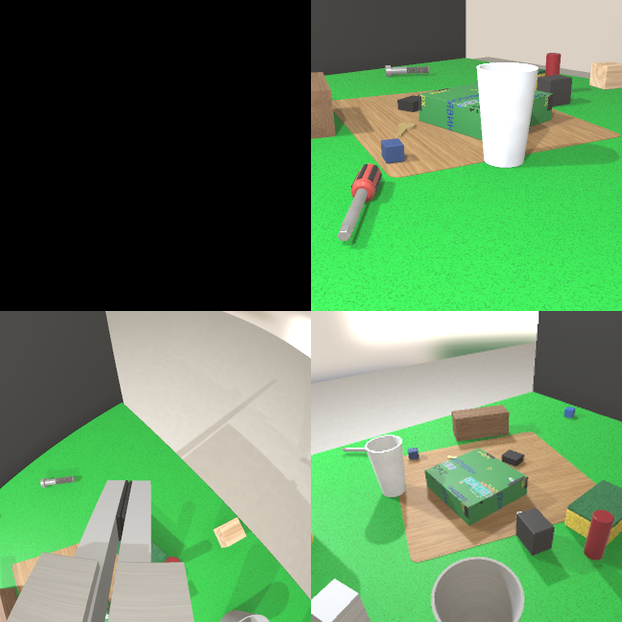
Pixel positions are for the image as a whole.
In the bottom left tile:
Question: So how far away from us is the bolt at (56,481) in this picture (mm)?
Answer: 430 mm

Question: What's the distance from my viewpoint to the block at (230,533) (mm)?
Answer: 340 mm

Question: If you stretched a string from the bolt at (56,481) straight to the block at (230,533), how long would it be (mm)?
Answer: 421 mm

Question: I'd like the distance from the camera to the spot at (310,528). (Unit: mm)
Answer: 1084 mm

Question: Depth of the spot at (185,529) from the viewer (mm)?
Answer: 391 mm

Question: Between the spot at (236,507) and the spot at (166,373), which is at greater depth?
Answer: The spot at (166,373)

